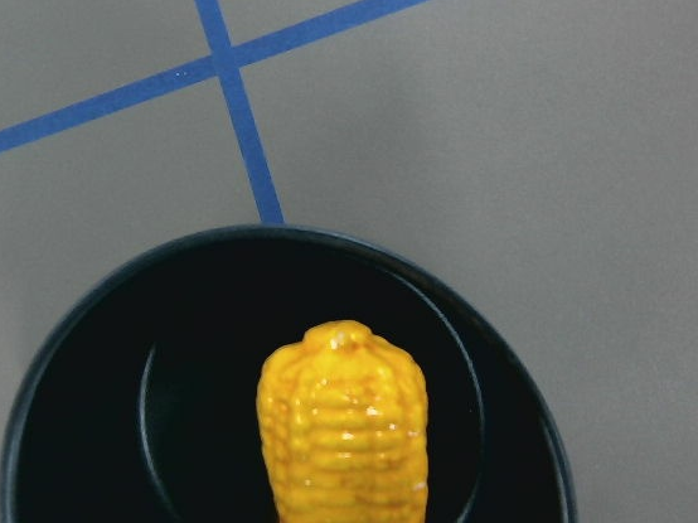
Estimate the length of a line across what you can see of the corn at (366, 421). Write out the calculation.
Real span ~ 5.2 cm
Edge pixels: (258, 421), (427, 421)
Span in pixels = 427 - 258 = 169 px
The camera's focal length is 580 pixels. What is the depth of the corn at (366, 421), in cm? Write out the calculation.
Depth = focal length * real span / span in pixels = 580 * 5.2 / 169 = 17.8 cm
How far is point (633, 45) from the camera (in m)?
0.237
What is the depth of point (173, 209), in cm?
26.5
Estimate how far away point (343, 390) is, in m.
0.170
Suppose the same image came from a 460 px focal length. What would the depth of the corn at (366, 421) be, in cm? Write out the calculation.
Depth = focal length * real span / span in pixels = 460 * 5.2 / 169 = 14.2 cm
